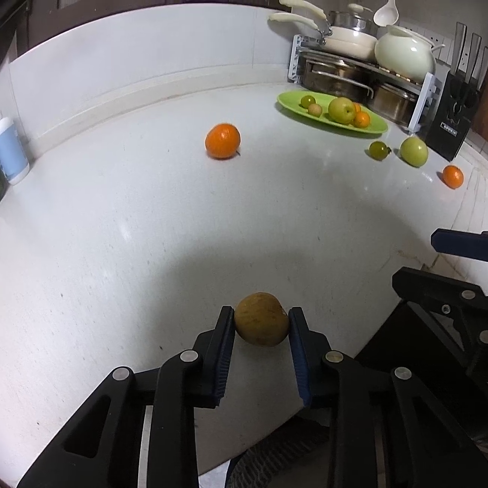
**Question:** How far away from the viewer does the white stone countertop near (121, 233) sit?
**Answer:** Roughly 174 millimeters.

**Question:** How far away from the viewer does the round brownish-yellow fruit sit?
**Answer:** Roughly 103 millimeters.

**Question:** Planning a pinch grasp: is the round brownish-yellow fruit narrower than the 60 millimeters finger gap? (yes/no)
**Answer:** Yes.

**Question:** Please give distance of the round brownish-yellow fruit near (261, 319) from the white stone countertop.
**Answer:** Roughly 149 millimeters.

